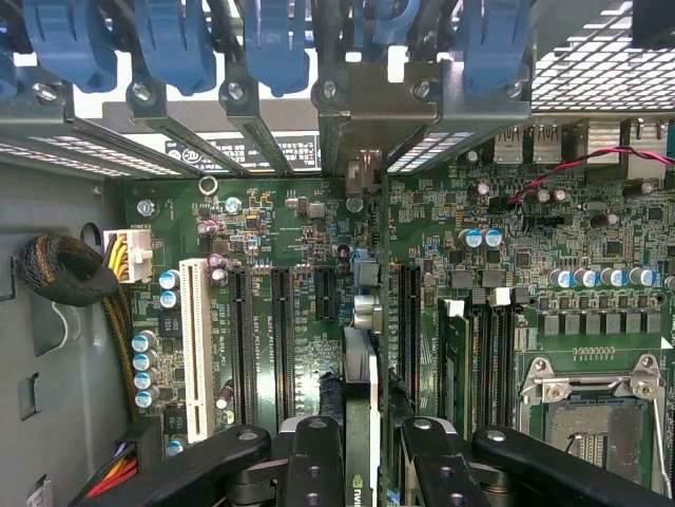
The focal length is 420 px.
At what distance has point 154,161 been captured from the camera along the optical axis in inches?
5.99

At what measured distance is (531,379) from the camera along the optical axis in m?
0.209

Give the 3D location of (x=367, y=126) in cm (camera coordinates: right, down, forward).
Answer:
(0.7, -3.1, 9.8)

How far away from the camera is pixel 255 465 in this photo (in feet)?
0.303

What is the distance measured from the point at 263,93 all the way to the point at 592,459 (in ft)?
0.779

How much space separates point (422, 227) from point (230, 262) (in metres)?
0.094

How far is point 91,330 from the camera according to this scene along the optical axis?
18.2 centimetres

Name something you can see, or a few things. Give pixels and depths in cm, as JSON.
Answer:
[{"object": "gpu", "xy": [361, 421], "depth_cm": 12.6}]

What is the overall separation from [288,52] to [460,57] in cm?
3.5

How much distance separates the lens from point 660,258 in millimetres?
207

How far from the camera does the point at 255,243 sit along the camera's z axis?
0.201 meters

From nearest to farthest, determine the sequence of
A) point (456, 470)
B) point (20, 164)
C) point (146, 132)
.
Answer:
1. point (456, 470)
2. point (146, 132)
3. point (20, 164)

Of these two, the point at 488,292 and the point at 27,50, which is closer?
the point at 27,50

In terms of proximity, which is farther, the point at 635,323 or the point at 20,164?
the point at 635,323

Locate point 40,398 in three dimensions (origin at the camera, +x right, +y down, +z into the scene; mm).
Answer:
(-107, 51, 149)

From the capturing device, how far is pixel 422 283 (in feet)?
0.670

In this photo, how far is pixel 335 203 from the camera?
0.201m

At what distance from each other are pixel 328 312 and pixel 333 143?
10.0 centimetres
